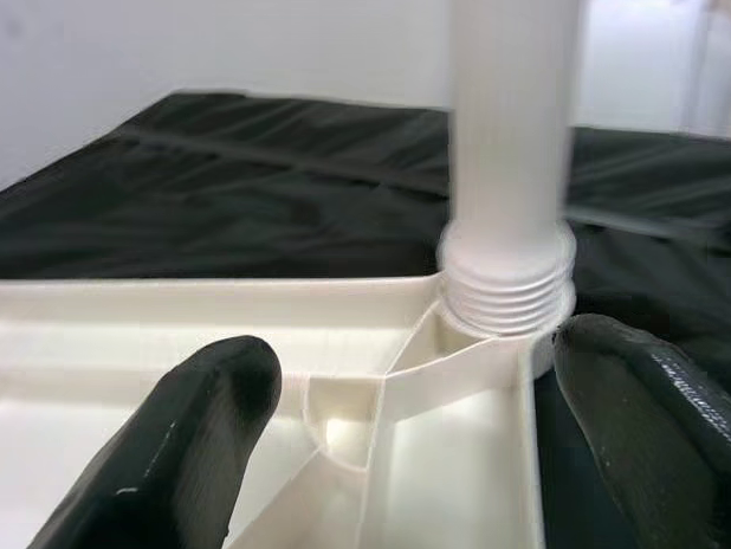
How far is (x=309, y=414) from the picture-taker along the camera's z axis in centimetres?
19.0

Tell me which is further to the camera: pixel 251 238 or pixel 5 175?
pixel 5 175

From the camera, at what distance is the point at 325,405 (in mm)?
194

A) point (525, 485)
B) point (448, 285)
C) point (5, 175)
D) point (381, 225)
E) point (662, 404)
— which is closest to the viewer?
point (662, 404)

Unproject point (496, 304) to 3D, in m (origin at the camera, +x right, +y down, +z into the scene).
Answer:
(0.050, 0.012, 0.184)

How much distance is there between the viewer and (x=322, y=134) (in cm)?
39.2

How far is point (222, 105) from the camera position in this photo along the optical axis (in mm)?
479

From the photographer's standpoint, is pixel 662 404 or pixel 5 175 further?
pixel 5 175

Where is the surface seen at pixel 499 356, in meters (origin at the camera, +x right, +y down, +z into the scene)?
(0.052, 0.032, 0.187)

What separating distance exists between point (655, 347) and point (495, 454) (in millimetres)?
109

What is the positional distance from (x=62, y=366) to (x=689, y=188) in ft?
1.184

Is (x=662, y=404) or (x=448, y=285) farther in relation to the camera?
(x=448, y=285)

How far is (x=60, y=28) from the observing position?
43.0cm

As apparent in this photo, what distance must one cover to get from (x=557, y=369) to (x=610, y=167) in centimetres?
26.9

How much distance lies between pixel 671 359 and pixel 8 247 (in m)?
0.399

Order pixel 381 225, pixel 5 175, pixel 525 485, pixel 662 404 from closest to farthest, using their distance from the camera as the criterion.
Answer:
pixel 662 404, pixel 525 485, pixel 381 225, pixel 5 175

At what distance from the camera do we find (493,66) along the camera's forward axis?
14.6 cm

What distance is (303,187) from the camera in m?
0.332

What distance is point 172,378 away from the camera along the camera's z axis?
7.7 centimetres

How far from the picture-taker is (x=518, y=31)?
13.8 cm

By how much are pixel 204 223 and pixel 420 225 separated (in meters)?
0.144

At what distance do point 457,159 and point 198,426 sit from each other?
13.8 centimetres

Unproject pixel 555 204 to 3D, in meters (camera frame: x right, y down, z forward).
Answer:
(0.069, -0.025, 0.174)
